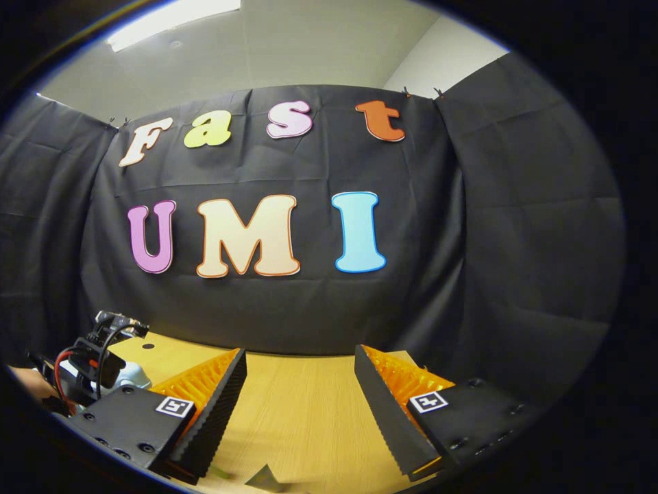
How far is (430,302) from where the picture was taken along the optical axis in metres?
0.74

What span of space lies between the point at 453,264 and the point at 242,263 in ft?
2.54

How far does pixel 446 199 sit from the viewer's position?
2.432 feet

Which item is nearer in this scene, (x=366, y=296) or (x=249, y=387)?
(x=249, y=387)

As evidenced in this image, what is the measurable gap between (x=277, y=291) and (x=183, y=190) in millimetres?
569

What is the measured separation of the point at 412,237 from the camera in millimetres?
721

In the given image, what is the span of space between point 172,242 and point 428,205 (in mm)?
952

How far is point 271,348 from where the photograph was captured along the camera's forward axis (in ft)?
2.23

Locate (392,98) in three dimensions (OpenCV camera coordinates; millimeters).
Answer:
(336, -801, 779)

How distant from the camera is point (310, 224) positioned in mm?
721

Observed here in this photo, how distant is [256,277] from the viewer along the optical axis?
26.92 inches

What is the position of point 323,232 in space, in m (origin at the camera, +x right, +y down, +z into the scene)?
(-0.019, -0.053, 0.722)

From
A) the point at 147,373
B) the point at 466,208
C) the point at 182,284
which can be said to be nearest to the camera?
the point at 147,373

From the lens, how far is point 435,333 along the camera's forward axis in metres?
0.73

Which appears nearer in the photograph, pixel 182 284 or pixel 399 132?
pixel 182 284

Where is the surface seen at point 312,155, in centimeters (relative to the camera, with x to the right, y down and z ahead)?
(-5.3, -38.6, 74.2)

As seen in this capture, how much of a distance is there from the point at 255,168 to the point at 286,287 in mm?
503

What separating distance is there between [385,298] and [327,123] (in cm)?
78.2

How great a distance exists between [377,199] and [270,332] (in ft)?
2.12

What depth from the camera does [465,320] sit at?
70.2cm

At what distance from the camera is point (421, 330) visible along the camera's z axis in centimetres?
73.3

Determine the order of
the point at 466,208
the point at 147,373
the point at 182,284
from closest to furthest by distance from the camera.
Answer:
the point at 147,373, the point at 182,284, the point at 466,208
